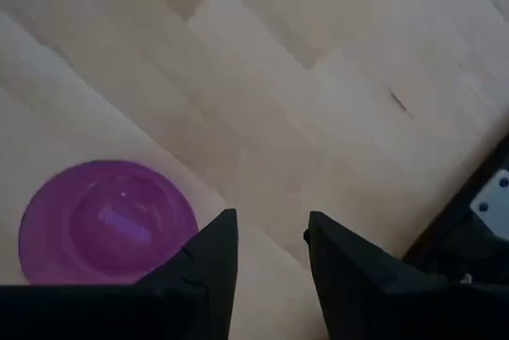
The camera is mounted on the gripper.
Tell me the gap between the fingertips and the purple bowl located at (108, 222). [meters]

0.199 m

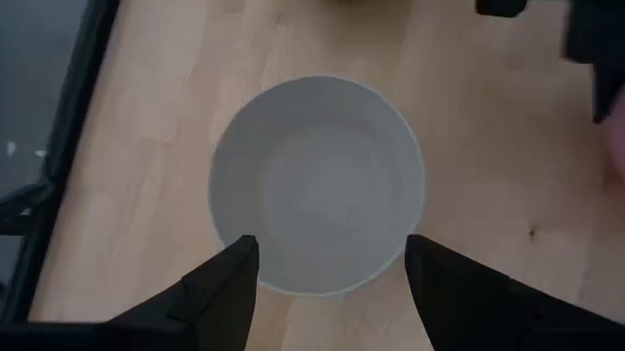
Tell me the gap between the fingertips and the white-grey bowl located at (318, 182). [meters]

0.214 m

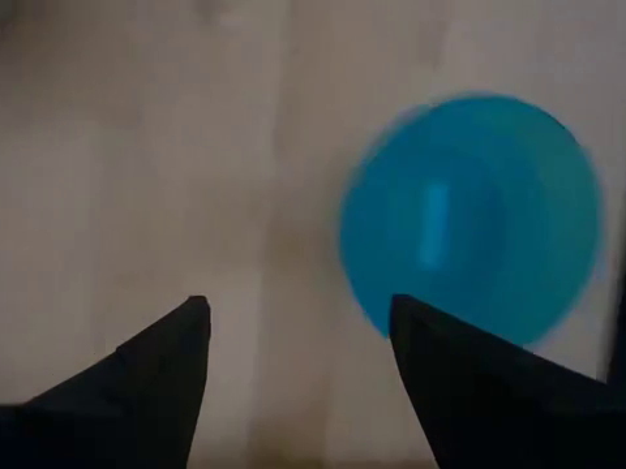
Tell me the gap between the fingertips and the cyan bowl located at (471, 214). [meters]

0.155 m

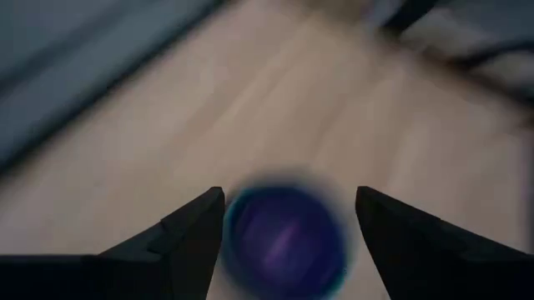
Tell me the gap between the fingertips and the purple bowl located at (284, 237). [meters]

0.227 m

